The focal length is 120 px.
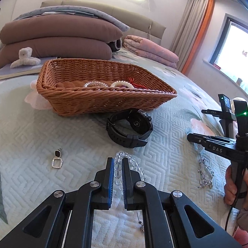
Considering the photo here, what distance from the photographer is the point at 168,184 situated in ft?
0.500

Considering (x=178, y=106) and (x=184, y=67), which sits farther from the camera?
(x=184, y=67)

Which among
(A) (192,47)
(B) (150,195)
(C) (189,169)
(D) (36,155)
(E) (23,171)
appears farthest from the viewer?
(A) (192,47)

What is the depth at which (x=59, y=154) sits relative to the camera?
0.434ft

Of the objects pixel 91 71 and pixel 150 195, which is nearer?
pixel 150 195

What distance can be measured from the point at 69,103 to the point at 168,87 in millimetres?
237

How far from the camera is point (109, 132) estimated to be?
0.583 feet

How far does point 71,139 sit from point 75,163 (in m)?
0.040

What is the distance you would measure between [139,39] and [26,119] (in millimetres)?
1323

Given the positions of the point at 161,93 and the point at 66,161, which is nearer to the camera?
the point at 66,161

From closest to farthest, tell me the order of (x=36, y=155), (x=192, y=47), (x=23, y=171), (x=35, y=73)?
(x=23, y=171) < (x=36, y=155) < (x=35, y=73) < (x=192, y=47)

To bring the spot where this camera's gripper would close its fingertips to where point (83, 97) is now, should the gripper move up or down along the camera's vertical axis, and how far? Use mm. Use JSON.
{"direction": "up", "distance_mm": 76}

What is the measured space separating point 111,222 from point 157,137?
168 millimetres

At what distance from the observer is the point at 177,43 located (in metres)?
1.750

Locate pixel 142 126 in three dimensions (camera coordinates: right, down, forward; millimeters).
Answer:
(30, 4, 194)

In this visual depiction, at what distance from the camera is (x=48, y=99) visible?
0.131 metres

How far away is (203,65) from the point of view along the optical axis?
149.4 cm

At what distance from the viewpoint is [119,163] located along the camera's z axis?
15.0cm

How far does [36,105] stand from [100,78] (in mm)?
184

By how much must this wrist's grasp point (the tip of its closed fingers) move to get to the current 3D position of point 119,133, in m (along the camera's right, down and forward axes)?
(0.000, -0.029, 0.039)

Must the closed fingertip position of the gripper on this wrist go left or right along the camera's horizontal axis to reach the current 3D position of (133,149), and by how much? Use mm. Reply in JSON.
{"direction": "right", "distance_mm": 21}

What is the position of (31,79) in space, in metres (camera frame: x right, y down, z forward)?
(-0.262, -0.134, 0.244)

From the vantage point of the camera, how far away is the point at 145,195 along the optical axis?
65 millimetres

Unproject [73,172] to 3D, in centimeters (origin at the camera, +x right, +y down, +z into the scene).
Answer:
(-6.2, 5.9, 12.5)

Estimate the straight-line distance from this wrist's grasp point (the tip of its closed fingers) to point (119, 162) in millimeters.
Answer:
25

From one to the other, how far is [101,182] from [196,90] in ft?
3.210

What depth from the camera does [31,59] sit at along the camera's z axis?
274 millimetres
